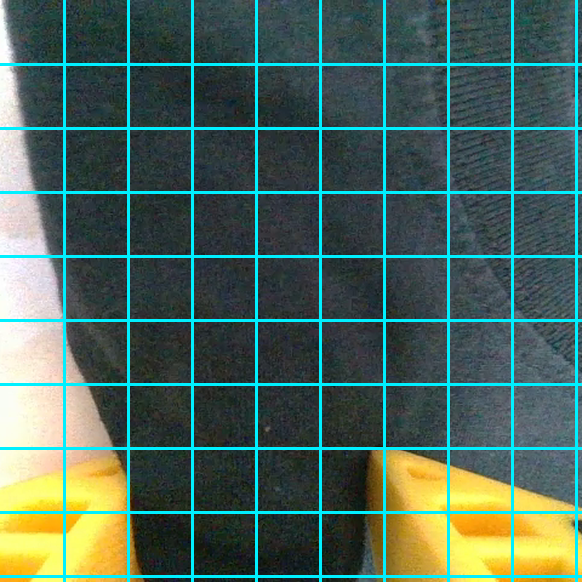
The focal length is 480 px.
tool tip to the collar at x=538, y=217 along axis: 3.1 cm
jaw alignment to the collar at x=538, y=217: Right 5.9 cm, up 4.2 cm
